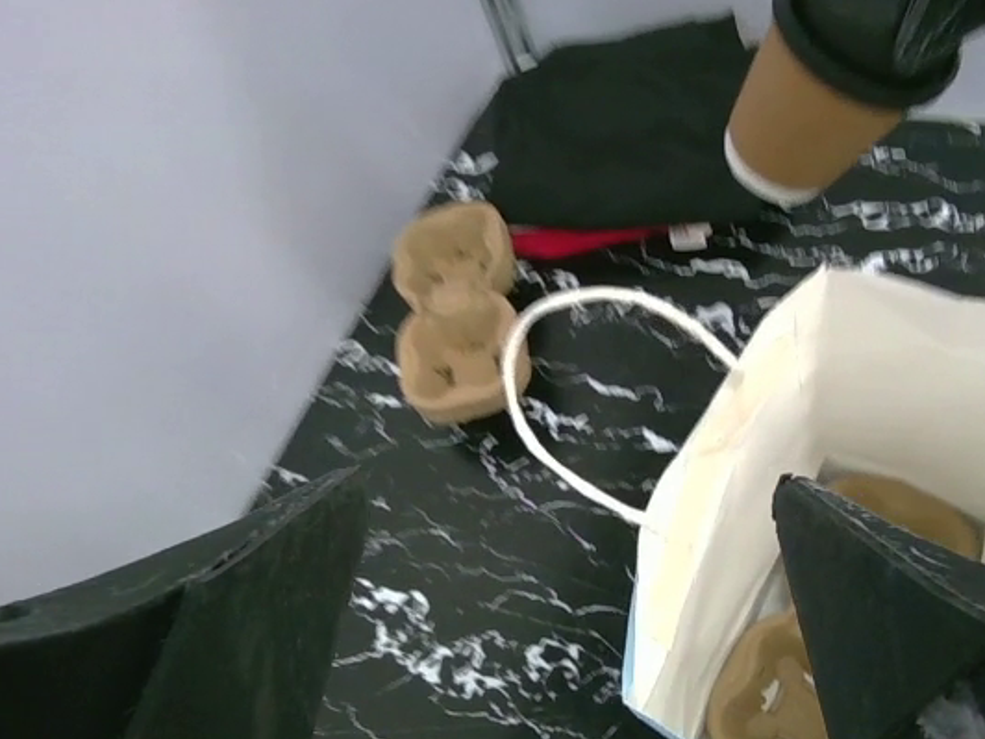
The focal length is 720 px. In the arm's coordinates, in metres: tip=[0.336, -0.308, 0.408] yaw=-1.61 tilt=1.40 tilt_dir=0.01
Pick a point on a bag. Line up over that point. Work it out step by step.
Bag: at (910, 393)
Going straight down, the gripper lands at: (718, 712)
Offset right in the image ≈ 0.122 m
Offset up in the image ≈ 0.133 m
Image right, in the arm's axes = (cos(yaw), sin(yaw)) = (cos(-1.61), sin(-1.61)) = (-0.039, -0.999)
Image up, in the arm's axes = (-sin(yaw), cos(yaw)) = (0.999, -0.039)
Move = offset right × image right + offset up × image up = 0.122 × (-0.039, -0.999) + 0.133 × (0.999, -0.039) = (0.128, -0.127) m
Goal = tip + move = (0.336, -0.308) + (0.128, -0.127) = (0.464, -0.435) m
Length of the move = √(0.128² + (-0.127)²) = 0.180 m
Lined up before the move (within 0.02 m)? 0.180 ≥ 0.02, so no
